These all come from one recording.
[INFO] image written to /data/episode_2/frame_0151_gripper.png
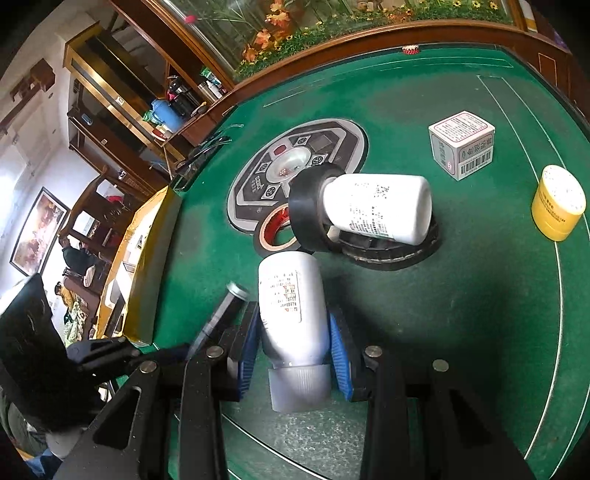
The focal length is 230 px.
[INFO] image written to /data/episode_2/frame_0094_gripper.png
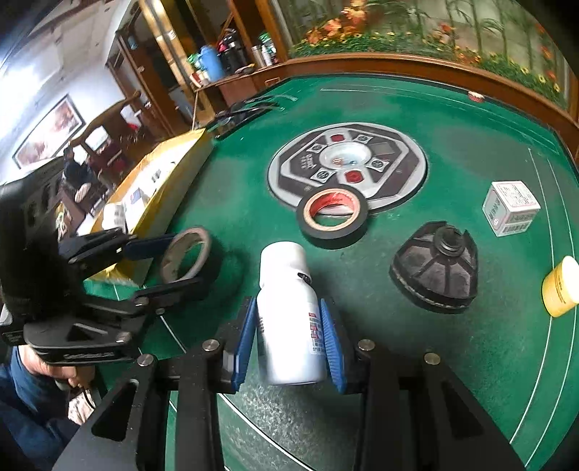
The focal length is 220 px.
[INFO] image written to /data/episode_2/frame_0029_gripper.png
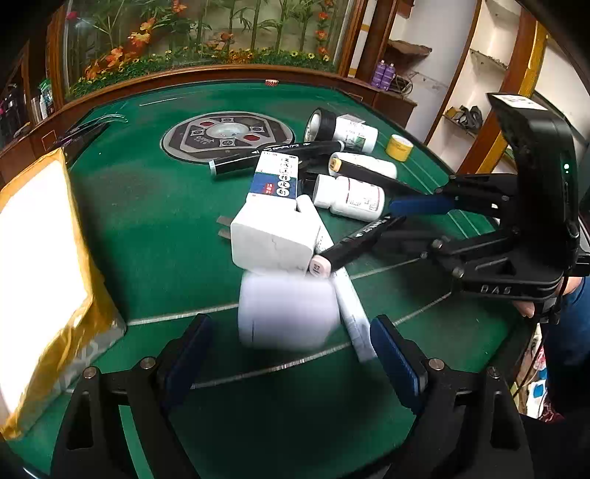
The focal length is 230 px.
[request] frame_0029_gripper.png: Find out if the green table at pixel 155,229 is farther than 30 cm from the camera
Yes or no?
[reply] No
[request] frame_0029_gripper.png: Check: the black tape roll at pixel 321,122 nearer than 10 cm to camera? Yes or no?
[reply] No
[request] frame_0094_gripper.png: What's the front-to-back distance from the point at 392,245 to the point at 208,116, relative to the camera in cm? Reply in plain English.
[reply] How much farther the point at 208,116 is than the point at 392,245 from the camera: 176.4 cm.
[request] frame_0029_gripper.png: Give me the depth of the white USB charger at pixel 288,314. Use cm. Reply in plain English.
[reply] From where the picture was taken, the white USB charger at pixel 288,314 is about 10.6 cm away.
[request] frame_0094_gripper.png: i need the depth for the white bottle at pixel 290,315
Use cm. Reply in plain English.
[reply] Relative to the camera, the white bottle at pixel 290,315 sits at a depth of 10.0 cm.
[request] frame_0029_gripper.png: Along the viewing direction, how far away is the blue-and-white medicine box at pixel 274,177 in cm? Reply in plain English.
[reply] The blue-and-white medicine box at pixel 274,177 appears at a camera distance of 16.8 cm.
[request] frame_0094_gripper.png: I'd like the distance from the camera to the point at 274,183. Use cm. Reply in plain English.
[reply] Measured from the camera, the point at 274,183 is 25.0 cm away.
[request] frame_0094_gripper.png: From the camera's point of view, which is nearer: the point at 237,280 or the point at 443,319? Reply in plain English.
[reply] Between the point at 443,319 and the point at 237,280, the nearer to the camera turns out to be the point at 443,319.
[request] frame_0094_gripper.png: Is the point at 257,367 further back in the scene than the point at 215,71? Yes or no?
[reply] No
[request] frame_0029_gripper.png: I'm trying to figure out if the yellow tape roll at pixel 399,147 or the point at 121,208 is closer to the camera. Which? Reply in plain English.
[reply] Checking the yellow tape roll at pixel 399,147 against the point at 121,208, the one with less depth is the point at 121,208.
